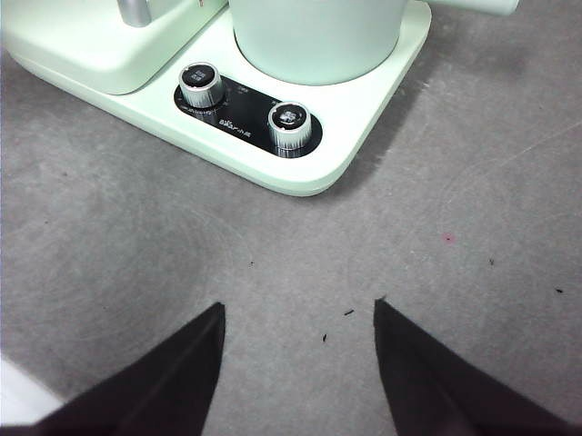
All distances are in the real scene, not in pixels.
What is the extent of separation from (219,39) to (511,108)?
292mm

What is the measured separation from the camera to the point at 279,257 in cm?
33.8

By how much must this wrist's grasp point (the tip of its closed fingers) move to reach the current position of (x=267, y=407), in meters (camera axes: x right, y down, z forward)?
(-0.022, 0.103, 0.162)

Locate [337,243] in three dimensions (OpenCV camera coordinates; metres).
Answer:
(0.033, 0.023, 0.343)

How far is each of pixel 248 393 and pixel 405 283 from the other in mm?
144

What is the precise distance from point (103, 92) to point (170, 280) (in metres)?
0.171

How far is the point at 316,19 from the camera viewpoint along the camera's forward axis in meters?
0.297

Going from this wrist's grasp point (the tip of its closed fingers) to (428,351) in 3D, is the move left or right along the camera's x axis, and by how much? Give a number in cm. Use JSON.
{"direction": "right", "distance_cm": 2.7}

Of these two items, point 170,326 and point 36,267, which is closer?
point 170,326

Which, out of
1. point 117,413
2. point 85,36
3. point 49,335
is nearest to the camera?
point 117,413

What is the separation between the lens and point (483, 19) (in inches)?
18.71

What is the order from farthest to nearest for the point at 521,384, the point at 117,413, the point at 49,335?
the point at 49,335
the point at 521,384
the point at 117,413

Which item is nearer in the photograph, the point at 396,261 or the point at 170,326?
the point at 170,326

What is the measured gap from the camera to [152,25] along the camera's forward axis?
343 millimetres

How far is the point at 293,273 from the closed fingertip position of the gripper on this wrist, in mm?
209

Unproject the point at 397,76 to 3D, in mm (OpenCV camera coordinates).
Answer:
(87, -122, 359)

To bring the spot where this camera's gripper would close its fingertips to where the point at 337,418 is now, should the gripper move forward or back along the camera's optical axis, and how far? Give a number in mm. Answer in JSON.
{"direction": "forward", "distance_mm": 158}

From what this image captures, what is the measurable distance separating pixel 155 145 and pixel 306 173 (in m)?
0.171

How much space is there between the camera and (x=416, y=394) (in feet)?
0.286

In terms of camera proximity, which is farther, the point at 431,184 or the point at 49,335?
the point at 431,184

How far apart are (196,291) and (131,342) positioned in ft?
0.194

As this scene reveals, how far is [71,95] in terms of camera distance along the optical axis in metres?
0.428

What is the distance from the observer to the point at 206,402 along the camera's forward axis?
0.107m

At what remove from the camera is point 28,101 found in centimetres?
42.6

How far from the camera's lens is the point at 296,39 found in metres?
0.315

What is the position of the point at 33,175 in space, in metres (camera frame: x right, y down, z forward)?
(-0.245, -0.038, 0.381)
